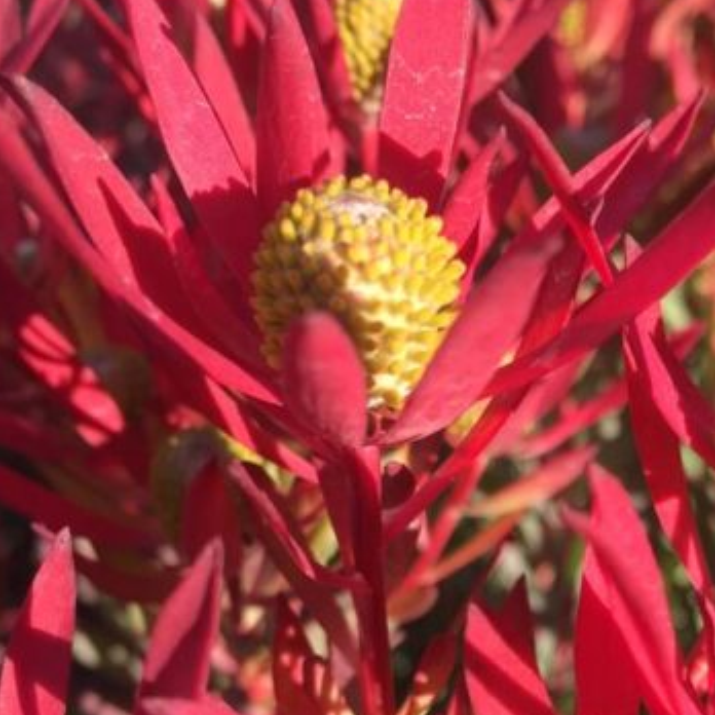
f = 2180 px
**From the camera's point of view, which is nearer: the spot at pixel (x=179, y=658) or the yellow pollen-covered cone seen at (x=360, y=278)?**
spot at pixel (x=179, y=658)

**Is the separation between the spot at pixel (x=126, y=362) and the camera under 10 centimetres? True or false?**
false

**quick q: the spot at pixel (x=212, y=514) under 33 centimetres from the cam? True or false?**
true

